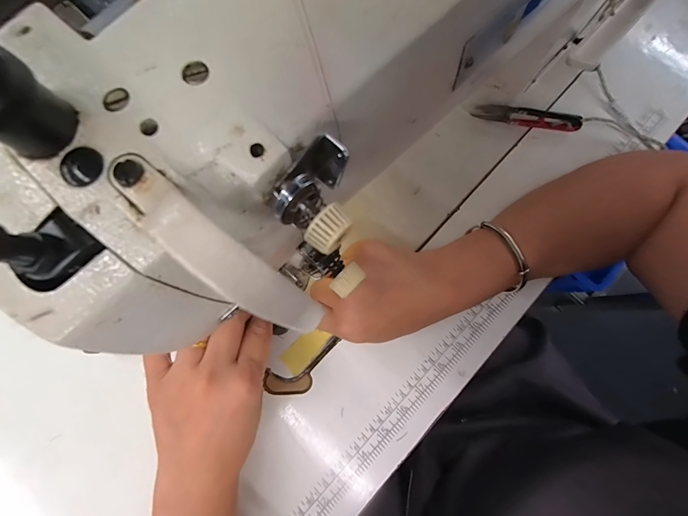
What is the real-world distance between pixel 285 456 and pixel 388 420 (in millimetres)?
96

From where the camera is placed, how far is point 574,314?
3.684ft

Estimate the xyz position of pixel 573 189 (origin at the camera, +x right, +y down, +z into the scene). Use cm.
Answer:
(17.3, -5.2, 23.6)

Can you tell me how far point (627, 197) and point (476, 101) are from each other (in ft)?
0.530

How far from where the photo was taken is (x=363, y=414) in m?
0.281

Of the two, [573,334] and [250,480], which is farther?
[573,334]

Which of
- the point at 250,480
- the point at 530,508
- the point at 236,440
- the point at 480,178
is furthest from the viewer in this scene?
the point at 480,178

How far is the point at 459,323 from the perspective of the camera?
295 millimetres

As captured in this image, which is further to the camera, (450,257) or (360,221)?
(360,221)

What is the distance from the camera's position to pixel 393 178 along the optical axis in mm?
320

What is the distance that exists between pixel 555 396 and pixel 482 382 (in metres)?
0.087

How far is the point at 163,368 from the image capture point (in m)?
0.218

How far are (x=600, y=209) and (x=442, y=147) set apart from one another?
0.154 m

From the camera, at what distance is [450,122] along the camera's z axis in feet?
1.074

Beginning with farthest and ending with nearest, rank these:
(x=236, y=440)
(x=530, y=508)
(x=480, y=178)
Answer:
(x=480, y=178) > (x=530, y=508) > (x=236, y=440)

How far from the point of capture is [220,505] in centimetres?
21.1

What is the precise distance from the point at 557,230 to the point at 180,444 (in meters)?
0.311

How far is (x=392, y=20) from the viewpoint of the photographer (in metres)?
0.098

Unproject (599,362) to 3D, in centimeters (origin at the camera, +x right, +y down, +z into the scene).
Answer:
(90.1, 36.9, 110.3)

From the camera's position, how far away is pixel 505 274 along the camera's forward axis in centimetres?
24.2

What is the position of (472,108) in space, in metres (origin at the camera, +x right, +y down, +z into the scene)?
(0.133, -0.154, 0.324)

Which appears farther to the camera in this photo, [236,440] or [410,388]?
[410,388]
